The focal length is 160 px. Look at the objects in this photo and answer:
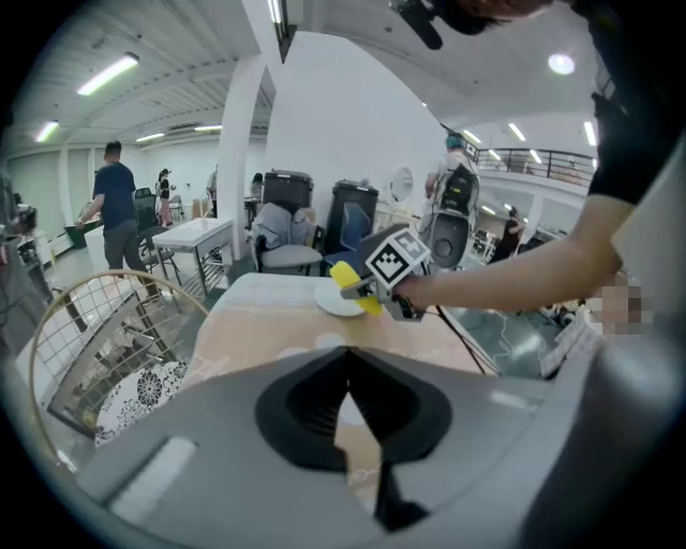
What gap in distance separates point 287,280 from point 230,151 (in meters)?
1.715

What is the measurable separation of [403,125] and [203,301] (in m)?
3.680

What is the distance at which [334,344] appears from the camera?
0.300 meters

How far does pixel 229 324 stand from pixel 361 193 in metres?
1.890

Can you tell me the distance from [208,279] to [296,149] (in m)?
2.148

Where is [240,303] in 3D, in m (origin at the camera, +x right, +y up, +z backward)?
(-0.248, -0.088, -0.342)

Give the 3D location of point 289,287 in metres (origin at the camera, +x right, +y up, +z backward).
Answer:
(-0.155, -0.059, -0.441)

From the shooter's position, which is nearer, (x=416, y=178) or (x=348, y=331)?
(x=348, y=331)

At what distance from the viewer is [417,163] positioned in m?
2.531

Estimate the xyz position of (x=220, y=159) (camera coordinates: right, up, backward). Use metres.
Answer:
(-1.265, 1.099, -1.219)

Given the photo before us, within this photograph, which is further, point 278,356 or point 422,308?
point 422,308

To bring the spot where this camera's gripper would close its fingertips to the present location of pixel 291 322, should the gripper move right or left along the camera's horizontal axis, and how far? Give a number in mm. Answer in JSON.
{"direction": "left", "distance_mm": 124}

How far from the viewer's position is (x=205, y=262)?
1.677 m

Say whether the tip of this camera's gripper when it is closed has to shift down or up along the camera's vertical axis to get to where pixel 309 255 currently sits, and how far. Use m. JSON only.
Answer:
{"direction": "up", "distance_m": 0.138}

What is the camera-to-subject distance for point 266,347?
26.1 cm

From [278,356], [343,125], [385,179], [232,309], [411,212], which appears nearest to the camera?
[278,356]

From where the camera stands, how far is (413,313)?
29.8cm

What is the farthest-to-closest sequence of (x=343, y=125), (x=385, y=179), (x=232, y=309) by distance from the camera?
(x=385, y=179), (x=343, y=125), (x=232, y=309)

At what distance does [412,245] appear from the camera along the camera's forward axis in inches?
10.46

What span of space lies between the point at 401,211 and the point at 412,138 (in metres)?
1.363

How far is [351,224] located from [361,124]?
6.261 ft

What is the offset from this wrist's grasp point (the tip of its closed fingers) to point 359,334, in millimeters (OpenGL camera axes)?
(25, -93, -227)

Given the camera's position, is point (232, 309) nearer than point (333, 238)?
Yes

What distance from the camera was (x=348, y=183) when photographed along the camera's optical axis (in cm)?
181.4

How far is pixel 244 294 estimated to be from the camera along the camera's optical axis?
37.5cm

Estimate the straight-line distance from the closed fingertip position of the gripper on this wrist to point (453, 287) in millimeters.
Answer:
202

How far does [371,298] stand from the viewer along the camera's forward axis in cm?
35.8
